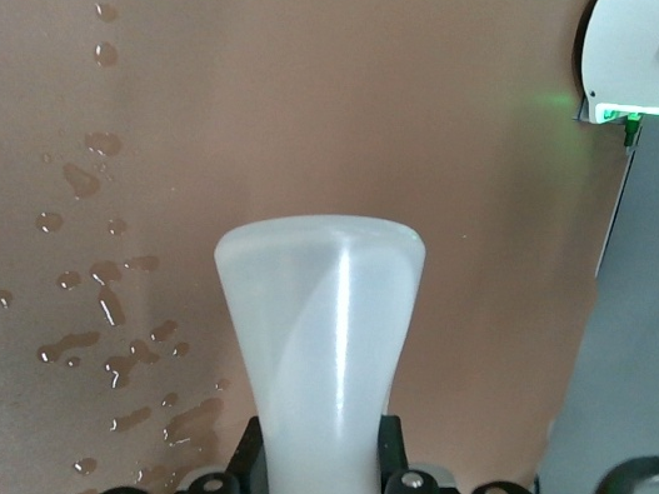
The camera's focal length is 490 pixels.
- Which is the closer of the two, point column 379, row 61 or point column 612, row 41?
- From the camera's viewpoint, the closer of point column 379, row 61 and point column 612, row 41 is point column 379, row 61.
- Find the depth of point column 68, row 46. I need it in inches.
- The distance between the lens and point column 68, row 46 is 10.5 inches.
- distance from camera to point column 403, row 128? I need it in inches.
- The depth of point column 403, row 128 is 16.7 inches.
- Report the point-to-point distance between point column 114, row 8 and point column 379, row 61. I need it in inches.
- The 3D distance between point column 114, row 8 and point column 379, row 61 comes to 7.7 inches.
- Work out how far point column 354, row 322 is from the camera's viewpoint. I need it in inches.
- The estimated depth of point column 354, row 322 from the camera is 5.3 inches.
